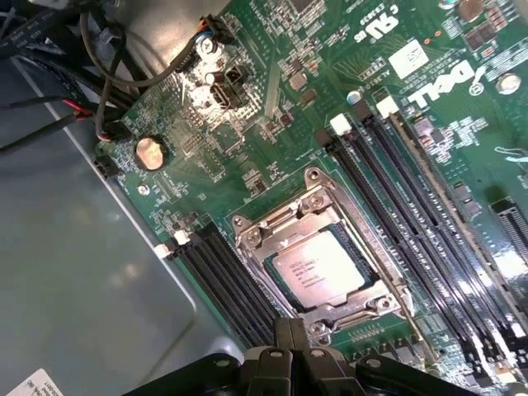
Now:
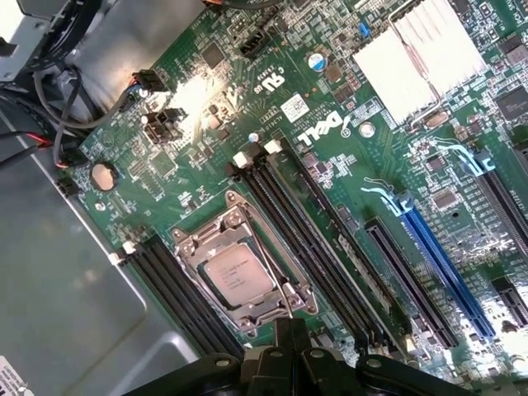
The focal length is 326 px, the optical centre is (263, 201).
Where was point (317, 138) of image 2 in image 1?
[435, 97]
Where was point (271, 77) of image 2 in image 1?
[379, 19]
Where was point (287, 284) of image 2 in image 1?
[379, 281]
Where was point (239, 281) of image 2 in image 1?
[317, 278]
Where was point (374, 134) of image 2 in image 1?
[518, 90]
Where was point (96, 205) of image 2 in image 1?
[139, 189]
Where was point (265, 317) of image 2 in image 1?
[345, 321]
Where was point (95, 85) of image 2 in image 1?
[140, 44]
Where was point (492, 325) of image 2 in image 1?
out of view
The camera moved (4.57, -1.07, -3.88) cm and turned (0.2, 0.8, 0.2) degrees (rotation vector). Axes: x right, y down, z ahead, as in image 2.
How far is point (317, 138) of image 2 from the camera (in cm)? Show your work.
In image 1: (435, 97)
Lens distortion: small
Without the rotation = (435, 97) rotated by (-0.2, -0.8, -0.2) degrees = (429, 98)
Disparity in x = 429 - 317 = 112 px
Pixels from centre = 429 - 263 = 166 px
Depth = (focal length * move right - pixels from centre * move ahead) / disparity = (326 * 4.57 - 166 * (-3.88)) / 112 = (1489.82 - (-644.08)) / 112 = 2133.9 / 112 = 19.1 cm
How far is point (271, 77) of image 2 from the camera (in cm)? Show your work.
In image 1: (379, 19)
Lens distortion: small
Without the rotation = (379, 19) rotated by (-0.2, -0.8, -0.2) degrees = (373, 21)
Disparity in x = 373 - 271 = 102 px
Pixels from centre = 373 - 263 = 110 px
Depth = (focal length * move right - pixels from centre * move ahead) / disparity = (326 * 4.57 - 110 * (-3.88)) / 102 = (1489.82 - (-426.8)) / 102 = 1916.62 / 102 = 18.8 cm
